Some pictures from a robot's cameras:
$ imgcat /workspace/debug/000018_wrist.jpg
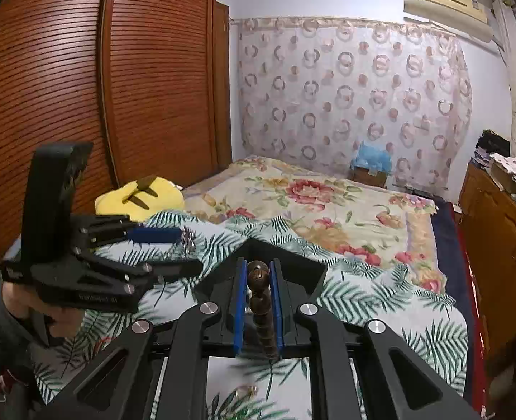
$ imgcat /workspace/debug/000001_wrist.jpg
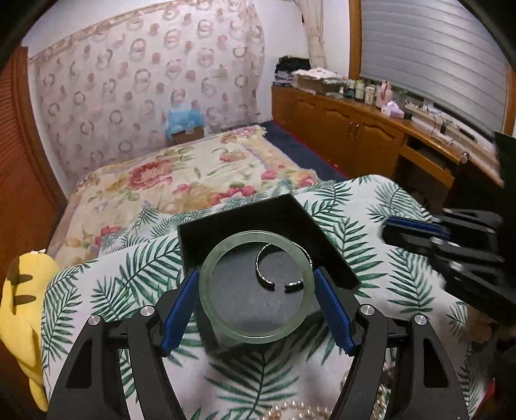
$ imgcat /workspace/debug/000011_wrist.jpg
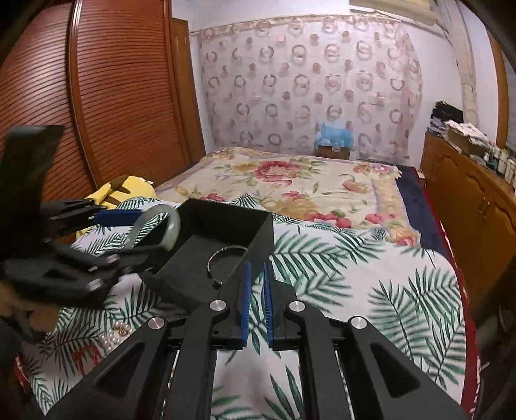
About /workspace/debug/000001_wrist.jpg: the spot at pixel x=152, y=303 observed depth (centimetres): 18.1
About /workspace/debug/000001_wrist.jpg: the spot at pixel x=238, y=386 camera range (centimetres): 12.7
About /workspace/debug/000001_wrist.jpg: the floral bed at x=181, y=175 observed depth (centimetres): 91.5
